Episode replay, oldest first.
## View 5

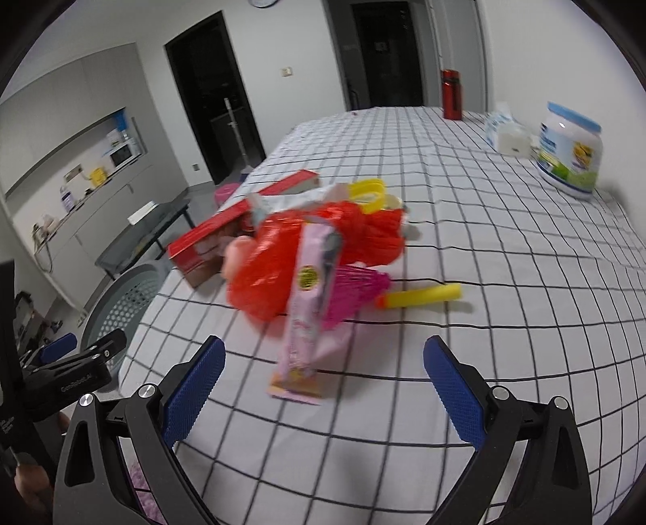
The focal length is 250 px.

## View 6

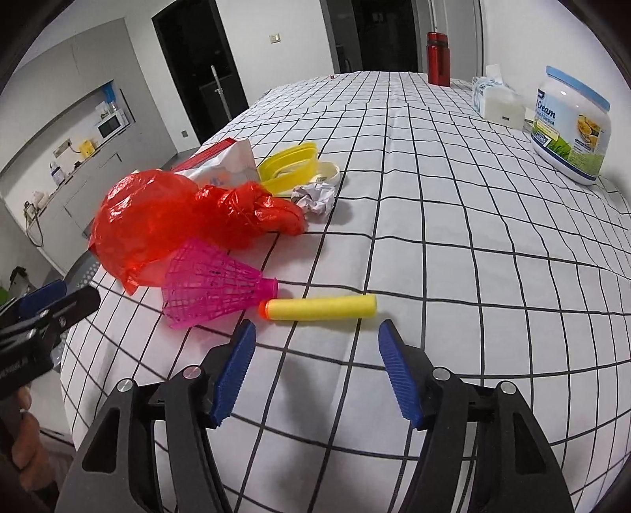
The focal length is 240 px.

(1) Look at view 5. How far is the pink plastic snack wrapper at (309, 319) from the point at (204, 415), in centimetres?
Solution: 13 centimeters or so.
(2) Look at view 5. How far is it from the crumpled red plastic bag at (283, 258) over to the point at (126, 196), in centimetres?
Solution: Roughly 279 centimeters.
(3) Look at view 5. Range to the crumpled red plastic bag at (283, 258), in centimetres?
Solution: 18 centimeters, roughly.
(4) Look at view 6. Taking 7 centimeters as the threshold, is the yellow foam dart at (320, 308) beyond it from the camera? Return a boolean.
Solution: True
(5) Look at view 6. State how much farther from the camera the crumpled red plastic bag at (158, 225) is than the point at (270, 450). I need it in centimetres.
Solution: By about 3 centimeters.
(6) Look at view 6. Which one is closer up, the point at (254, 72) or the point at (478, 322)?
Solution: The point at (478, 322) is the nearer one.
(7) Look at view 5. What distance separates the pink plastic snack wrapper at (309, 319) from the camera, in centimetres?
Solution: Roughly 15 centimeters from the viewpoint.
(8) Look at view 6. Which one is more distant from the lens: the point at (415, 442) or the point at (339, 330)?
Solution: The point at (339, 330), by depth.
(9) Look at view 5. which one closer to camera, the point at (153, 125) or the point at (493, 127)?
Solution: The point at (493, 127), it seems.
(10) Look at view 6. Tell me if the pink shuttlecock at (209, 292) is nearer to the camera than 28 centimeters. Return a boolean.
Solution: True
